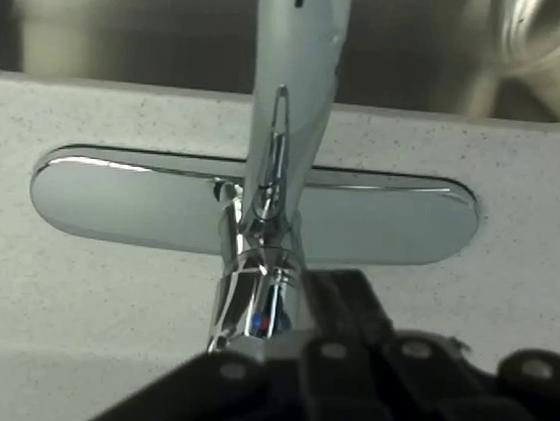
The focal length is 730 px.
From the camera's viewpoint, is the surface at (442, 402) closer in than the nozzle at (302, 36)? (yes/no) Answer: yes
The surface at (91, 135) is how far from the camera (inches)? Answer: 15.1
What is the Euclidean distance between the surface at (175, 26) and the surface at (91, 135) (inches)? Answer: 5.4
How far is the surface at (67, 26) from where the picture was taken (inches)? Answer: 18.4
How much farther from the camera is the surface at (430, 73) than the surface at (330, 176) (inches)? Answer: 4.1
